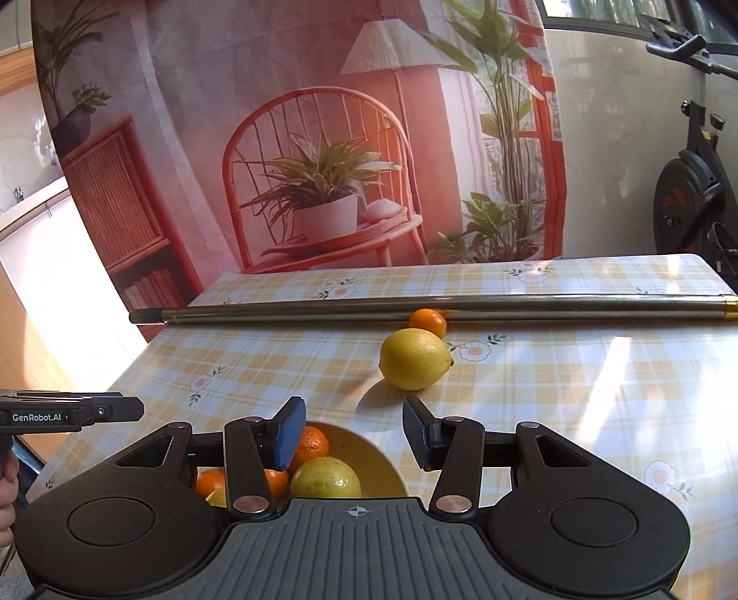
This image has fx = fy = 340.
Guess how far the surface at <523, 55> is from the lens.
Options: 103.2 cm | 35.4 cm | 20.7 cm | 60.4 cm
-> 60.4 cm
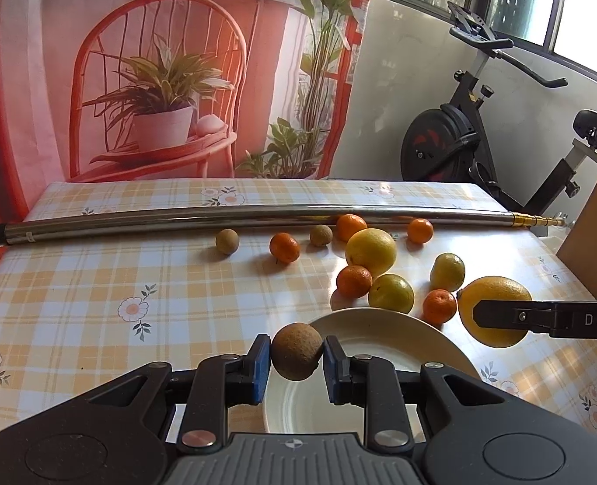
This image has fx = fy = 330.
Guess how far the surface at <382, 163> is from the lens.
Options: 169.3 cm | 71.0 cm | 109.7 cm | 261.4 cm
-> 169.3 cm
